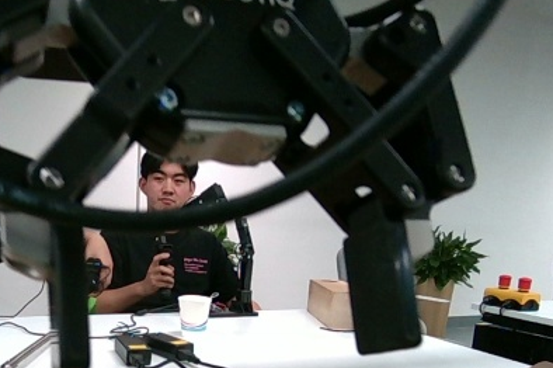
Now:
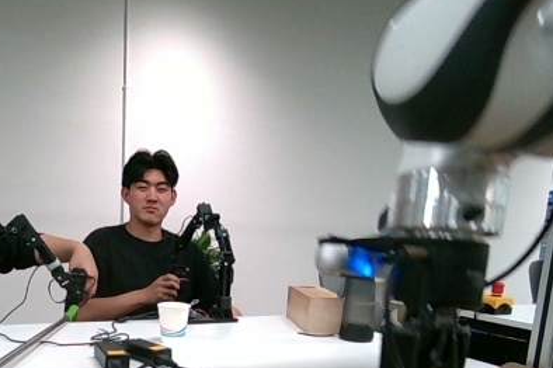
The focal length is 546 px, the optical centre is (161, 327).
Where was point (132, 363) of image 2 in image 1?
[154, 357]
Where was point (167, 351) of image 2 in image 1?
[189, 346]
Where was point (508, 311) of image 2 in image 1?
[535, 307]
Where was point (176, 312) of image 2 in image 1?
[197, 306]
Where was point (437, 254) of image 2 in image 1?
moved
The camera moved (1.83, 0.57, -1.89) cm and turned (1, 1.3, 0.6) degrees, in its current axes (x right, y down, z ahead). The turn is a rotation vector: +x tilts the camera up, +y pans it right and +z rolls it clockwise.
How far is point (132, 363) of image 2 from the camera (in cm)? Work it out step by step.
In image 1: (154, 357)
Lens distortion: small
Without the rotation = (154, 357) rotated by (-1, -1.3, -0.6) degrees = (142, 367)
Shift in x = 142 − 132 = 10 px
Pixels from centre = 142 − 161 = -19 px
Depth = (focal length × move right − pixels from centre × move ahead) / shift = (546 × 1.83 − (-19) × (-1.89)) / 10 = (999.18 − 35.91) / 10 = 963.27 / 10 = 96.3 cm
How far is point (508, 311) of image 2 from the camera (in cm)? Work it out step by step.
In image 1: (535, 307)
Lens distortion: small
Without the rotation = (535, 307) rotated by (-1, -1.3, -0.6) degrees = (517, 313)
Shift in x = 517 − 508 = 9 px, too small to triangulate
Depth ≈ 177.2 cm
